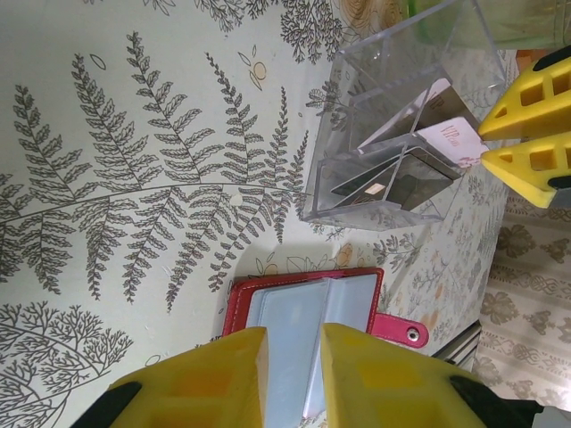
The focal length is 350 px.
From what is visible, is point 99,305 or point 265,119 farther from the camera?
point 265,119

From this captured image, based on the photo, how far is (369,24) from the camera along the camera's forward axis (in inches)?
8.21

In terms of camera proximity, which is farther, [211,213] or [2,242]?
[211,213]

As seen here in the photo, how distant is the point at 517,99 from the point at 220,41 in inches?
5.67

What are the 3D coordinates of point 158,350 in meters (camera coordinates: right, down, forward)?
(-0.054, 0.056, 0.142)

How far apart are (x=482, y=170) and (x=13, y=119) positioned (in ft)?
1.691

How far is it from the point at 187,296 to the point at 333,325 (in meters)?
0.081

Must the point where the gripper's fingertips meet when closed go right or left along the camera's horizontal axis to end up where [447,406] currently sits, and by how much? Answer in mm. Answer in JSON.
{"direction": "right", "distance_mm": 24}

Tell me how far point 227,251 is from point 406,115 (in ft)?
0.361

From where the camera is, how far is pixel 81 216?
11.1 centimetres

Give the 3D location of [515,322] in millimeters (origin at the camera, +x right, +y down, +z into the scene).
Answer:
(449, 213, 681)

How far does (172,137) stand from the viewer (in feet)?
0.423

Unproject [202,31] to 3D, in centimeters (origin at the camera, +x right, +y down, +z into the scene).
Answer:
(-3.2, -6.9, 12.9)

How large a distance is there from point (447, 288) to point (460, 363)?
27.0 cm

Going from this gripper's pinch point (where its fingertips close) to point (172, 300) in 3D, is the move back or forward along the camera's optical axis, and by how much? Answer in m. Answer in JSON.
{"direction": "forward", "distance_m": 0.049}

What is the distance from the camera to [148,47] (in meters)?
0.116

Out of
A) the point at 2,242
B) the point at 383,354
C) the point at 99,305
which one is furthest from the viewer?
the point at 99,305

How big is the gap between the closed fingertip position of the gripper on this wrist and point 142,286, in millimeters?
69

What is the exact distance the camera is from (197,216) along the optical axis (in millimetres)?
144

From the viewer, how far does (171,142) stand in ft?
0.423

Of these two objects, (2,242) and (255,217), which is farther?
(255,217)

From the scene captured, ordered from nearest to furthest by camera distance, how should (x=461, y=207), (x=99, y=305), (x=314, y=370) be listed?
(x=99, y=305), (x=314, y=370), (x=461, y=207)

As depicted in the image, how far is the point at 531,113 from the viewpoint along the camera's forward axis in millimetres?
164

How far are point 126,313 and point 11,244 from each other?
0.046 meters

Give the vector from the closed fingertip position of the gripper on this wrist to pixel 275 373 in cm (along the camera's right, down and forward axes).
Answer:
(-0.9, 5.3, 9.7)

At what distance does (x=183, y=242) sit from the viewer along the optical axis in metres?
0.141

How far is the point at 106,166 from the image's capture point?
0.372 ft
